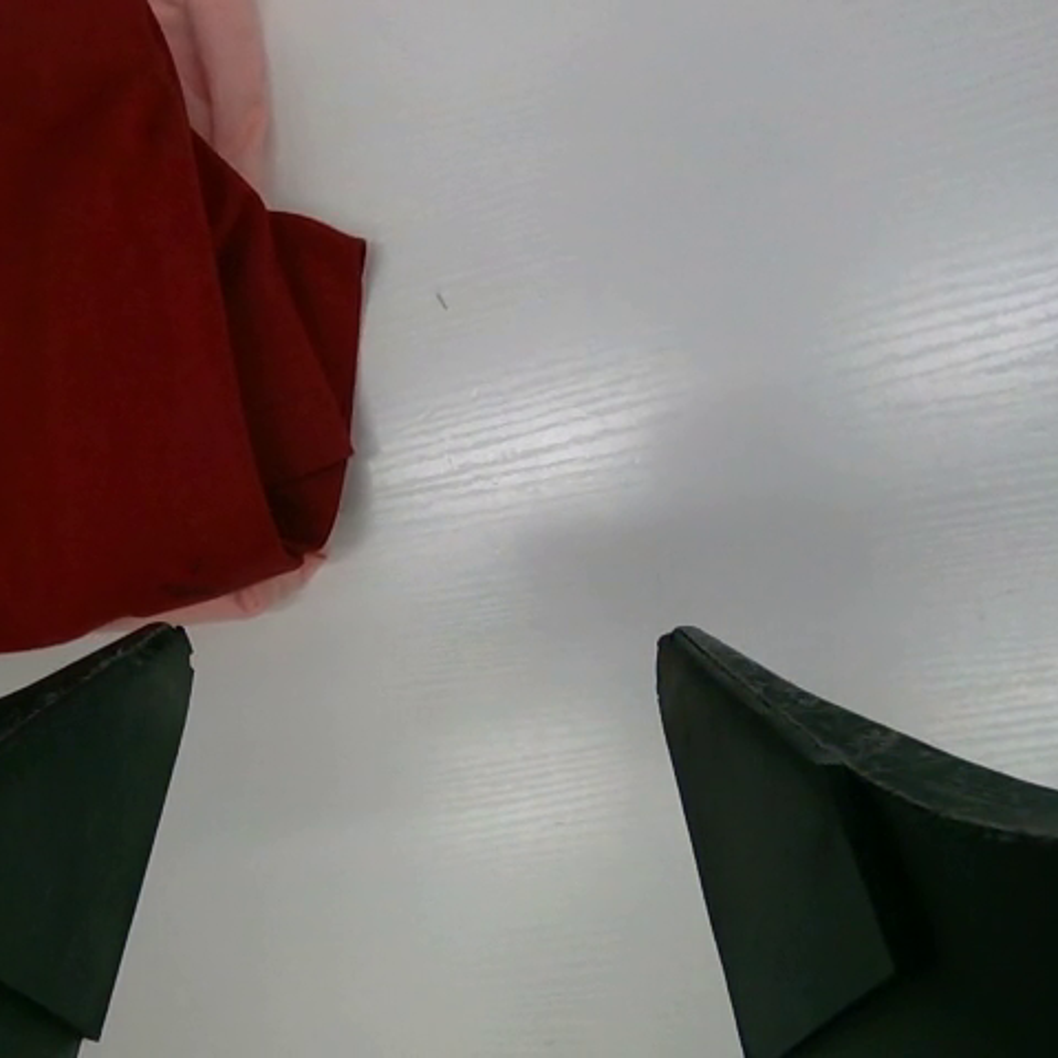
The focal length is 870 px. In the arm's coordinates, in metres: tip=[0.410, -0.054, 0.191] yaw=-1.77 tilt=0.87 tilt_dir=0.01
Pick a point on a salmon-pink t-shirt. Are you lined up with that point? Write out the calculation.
Salmon-pink t-shirt: at (221, 76)
Spot straight below the gripper: (551, 562)
Offset right in the image ≈ -0.114 m
Offset up in the image ≈ 0.175 m
Image right, in the arm's axes = (cos(yaw), sin(yaw)) = (cos(-1.77), sin(-1.77)) = (-0.198, -0.980)
Image up, in the arm's axes = (-sin(yaw), cos(yaw)) = (0.980, -0.198)
Move = offset right · image right + offset up · image up = -0.114 · (-0.198, -0.980) + 0.175 · (0.980, -0.198) = (0.194, 0.077) m
New position = tip + move = (0.410, -0.054) + (0.194, 0.077) = (0.604, 0.023) m
Distance to move = √(0.194² + 0.077²) = 0.209 m
Lined up (within 0.02 m)? 0.209 ≥ 0.02, so no
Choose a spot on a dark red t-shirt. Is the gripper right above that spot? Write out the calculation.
Dark red t-shirt: at (7, 331)
Spot straight below the gripper: (551, 562)
Offset right in the image ≈ -0.177 m
Offset up in the image ≈ 0.082 m
Image right, in the arm's axes = (cos(yaw), sin(yaw)) = (cos(-1.77), sin(-1.77)) = (-0.198, -0.980)
Image up, in the arm's axes = (-sin(yaw), cos(yaw)) = (0.980, -0.198)
Move = offset right · image right + offset up · image up = -0.177 · (-0.198, -0.980) + 0.082 · (0.980, -0.198) = (0.115, 0.157) m
New position = tip + move = (0.410, -0.054) + (0.115, 0.157) = (0.525, 0.103) m
Distance to move = √(0.115² + 0.157²) = 0.195 m
Lined up (within 0.02 m)? 0.195 ≥ 0.02, so no
